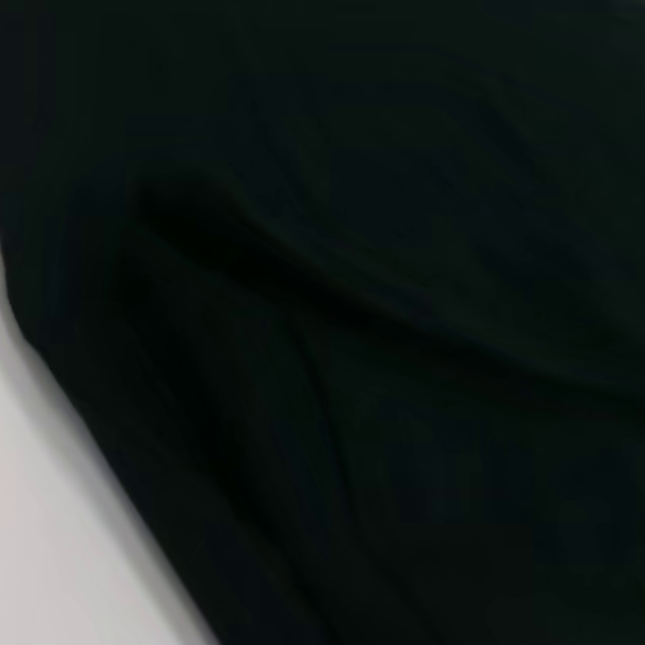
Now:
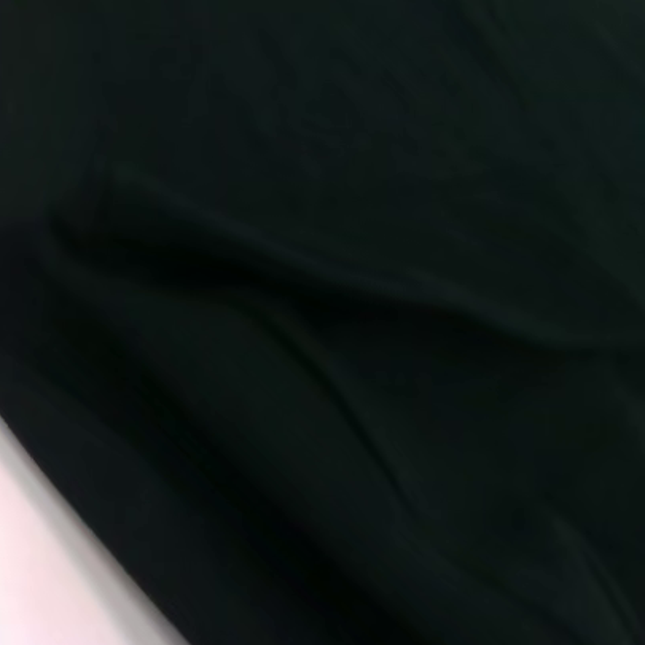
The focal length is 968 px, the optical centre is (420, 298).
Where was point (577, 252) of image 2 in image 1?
[598, 324]
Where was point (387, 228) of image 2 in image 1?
[427, 290]
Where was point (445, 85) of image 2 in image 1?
[479, 166]
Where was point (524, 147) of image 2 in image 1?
[550, 226]
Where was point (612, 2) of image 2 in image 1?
[629, 103]
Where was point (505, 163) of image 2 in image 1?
[533, 239]
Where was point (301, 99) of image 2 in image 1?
[352, 171]
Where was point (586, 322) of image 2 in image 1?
[607, 388]
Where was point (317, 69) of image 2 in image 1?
[367, 145]
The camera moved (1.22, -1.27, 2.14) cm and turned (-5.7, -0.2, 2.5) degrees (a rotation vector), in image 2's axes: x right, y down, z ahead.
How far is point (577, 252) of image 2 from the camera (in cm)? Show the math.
Same point in image 1: (598, 324)
Lens distortion: small
Without the rotation = (598, 324) rotated by (5.7, 0.2, -2.5) degrees = (601, 220)
Shift in y = 220 - 252 = -32 px
Pixels from centre = 220 - 298 = -78 px
Depth = (focal length * move down - pixels from centre * move ahead) / shift = (968 * (-1.27) - (-78) * 2.14) / (-32) = (-1229.36 - (-166.92)) / (-32) = -1062.44 / (-32) = 33.2 cm
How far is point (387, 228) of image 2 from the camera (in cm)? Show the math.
Same point in image 1: (427, 290)
Lens distortion: small
Without the rotation = (427, 290) rotated by (5.7, 0.2, -2.5) degrees = (428, 193)
Shift in x = 428 - 387 = 41 px
Pixels from centre = 428 - 420 = 8 px
Depth = (focal length * move right - pixels from centre * move ahead) / shift = (968 * 1.22 - 8 * 2.14) / 41 = (1180.96 - 17.12) / 41 = 1163.84 / 41 = 28.4 cm
